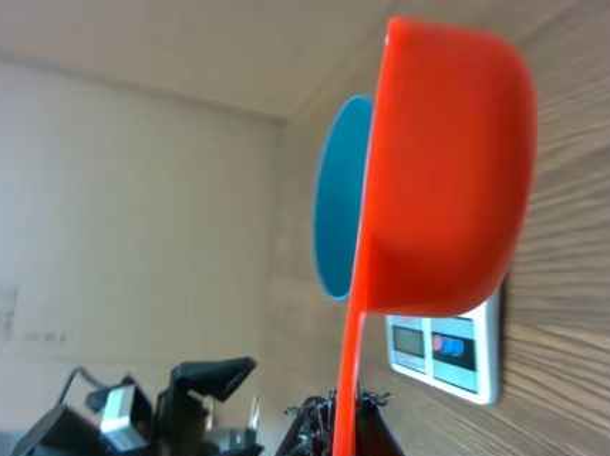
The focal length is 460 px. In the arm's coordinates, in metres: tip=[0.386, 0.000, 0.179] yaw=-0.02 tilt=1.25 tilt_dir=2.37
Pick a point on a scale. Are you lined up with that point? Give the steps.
Scale: at (442, 348)
Spot straight below the gripper: right of the image
Error right in the image ≈ -0.226 m
Error up in the image ≈ 0.036 m
Image right, in the arm's axes = (cos(yaw), sin(yaw)) = (cos(-0.02), sin(-0.02)) = (1.000, -0.020)
Image up, in the arm's axes = (-sin(yaw), cos(yaw)) = (0.020, 1.000)
Move = error right × image right + error up × image up = -0.226 × (1.000, -0.020) + 0.036 × (0.020, 1.000) = (-0.225, 0.041) m
Goal = tip + move = (0.386, 0.000) + (-0.225, 0.041) = (0.161, 0.041) m
Length of the move = √((-0.225)² + 0.041²) = 0.229 m
Lined up (within 0.02 m)? 0.229 ≥ 0.02, so no
